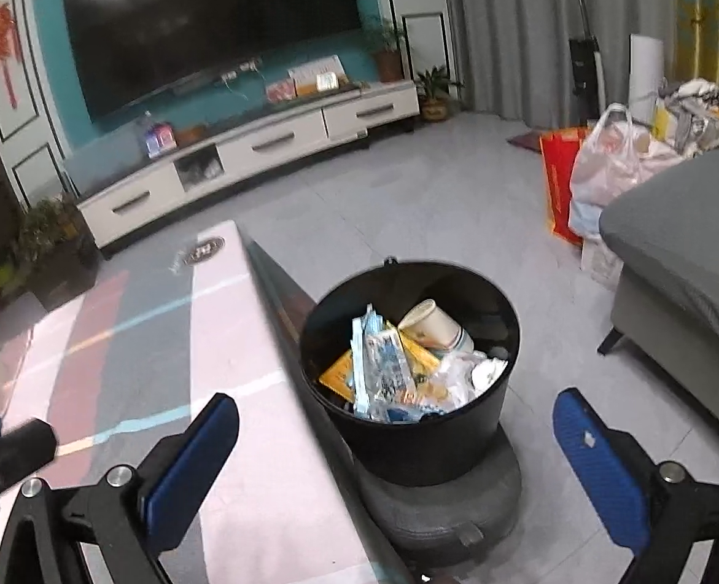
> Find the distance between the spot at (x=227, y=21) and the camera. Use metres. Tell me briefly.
Maybe 1.60 m.
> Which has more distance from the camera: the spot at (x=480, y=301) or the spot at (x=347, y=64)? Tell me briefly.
The spot at (x=347, y=64) is more distant.
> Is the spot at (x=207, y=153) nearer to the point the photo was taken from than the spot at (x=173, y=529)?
No
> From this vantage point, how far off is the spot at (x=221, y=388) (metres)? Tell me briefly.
Its depth is about 0.38 m.
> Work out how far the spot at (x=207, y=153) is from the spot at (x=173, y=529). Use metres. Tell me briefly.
2.06 m
